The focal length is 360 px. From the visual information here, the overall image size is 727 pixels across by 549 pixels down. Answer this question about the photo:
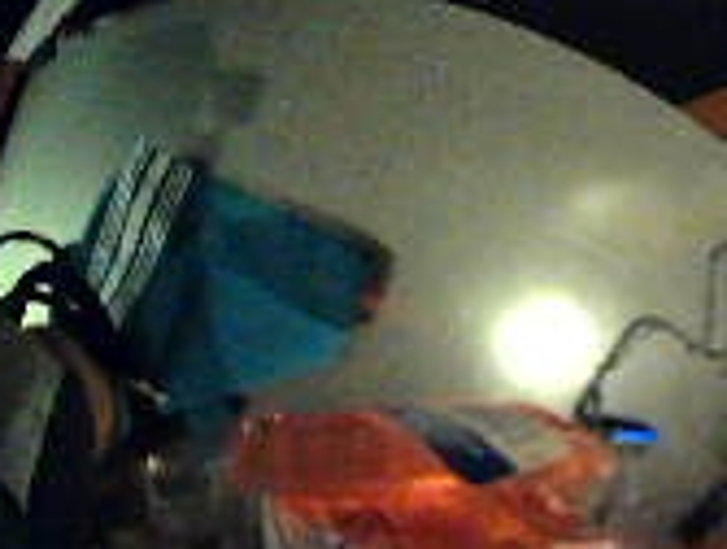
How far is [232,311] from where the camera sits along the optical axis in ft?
1.01

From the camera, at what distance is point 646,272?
10.43 inches

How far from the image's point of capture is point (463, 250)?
29.8cm

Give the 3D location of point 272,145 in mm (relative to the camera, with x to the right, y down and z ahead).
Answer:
(-92, -118, 326)

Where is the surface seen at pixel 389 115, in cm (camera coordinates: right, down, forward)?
(1.5, -14.1, 30.3)

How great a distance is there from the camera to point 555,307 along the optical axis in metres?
0.28

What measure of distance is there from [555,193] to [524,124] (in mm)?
70

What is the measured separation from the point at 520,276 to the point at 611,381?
5.84 inches

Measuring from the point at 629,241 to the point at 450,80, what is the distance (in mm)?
227

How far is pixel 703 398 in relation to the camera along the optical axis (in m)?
0.26

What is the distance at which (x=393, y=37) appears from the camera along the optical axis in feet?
0.98

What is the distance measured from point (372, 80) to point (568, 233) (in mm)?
229

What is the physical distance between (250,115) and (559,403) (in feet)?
1.36

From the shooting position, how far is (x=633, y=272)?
268mm

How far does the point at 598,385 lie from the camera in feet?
0.91

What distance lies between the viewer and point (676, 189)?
252 millimetres

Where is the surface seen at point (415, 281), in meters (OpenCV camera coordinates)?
(0.045, 0.006, 0.309)

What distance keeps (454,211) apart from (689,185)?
9.91 inches
